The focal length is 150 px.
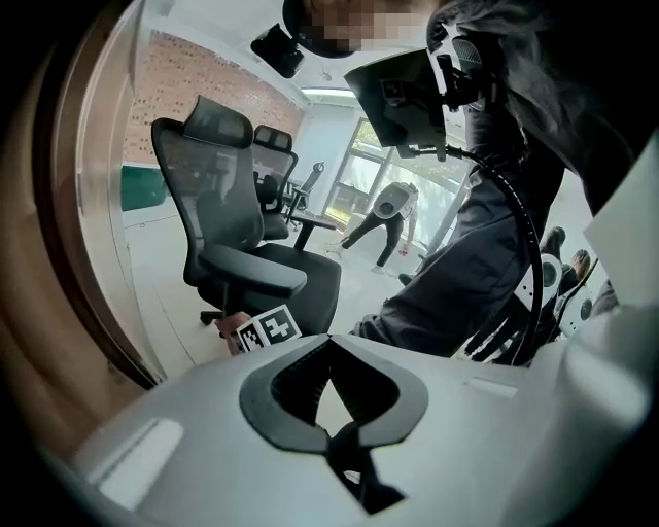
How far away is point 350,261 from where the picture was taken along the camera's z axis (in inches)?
90.56

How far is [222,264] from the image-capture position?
0.911 feet

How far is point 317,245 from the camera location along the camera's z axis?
2332mm

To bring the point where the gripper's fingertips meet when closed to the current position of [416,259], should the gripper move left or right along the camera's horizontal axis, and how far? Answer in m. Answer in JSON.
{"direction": "right", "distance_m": 1.466}

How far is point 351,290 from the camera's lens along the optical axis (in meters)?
1.654

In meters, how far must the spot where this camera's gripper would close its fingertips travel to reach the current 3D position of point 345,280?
1.691

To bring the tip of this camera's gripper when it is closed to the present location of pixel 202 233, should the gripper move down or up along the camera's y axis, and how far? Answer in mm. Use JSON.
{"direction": "up", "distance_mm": 154}

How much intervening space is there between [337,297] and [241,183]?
2.179 ft

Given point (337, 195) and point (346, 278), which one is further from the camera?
point (337, 195)

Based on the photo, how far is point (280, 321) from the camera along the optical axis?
0.811 ft

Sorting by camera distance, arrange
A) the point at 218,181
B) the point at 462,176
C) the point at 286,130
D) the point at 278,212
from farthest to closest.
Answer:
the point at 286,130 > the point at 462,176 > the point at 278,212 > the point at 218,181

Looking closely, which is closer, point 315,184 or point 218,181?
point 218,181

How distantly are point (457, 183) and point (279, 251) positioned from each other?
3.711 metres

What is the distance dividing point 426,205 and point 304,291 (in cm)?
341.8

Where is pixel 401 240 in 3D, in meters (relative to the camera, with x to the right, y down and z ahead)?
(1.194, -0.336, 2.498)

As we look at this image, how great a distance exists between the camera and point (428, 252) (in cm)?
311.6

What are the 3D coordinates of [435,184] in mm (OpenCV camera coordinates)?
(2182, -1581, 2712)

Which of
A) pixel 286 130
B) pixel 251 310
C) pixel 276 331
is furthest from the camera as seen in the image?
pixel 286 130

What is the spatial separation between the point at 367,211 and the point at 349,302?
258.1cm

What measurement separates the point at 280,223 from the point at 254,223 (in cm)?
41.5

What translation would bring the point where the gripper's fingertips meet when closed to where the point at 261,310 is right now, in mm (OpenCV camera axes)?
(-201, 87, 289)

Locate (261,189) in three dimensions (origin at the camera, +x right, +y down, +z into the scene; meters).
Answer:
(-0.605, -0.611, 1.218)

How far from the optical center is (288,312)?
26.7 cm

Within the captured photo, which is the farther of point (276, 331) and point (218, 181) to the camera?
point (218, 181)

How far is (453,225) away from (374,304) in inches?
106.91

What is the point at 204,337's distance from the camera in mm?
643

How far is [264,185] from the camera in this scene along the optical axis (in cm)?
121.1
